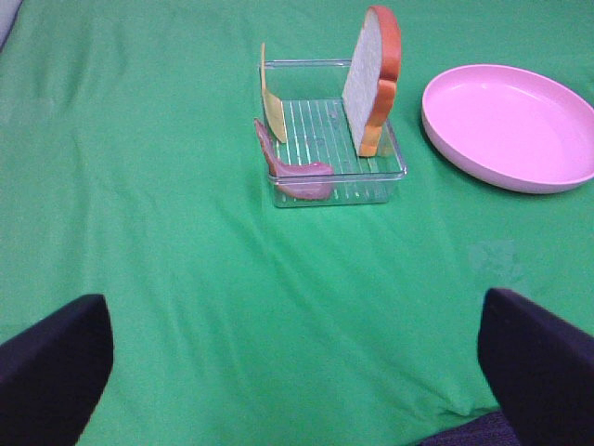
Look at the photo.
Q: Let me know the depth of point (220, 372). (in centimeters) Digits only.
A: 35.1
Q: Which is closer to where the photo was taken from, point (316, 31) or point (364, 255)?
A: point (364, 255)
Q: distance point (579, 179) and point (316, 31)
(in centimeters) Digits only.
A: 40.1
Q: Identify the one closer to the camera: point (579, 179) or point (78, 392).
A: point (78, 392)
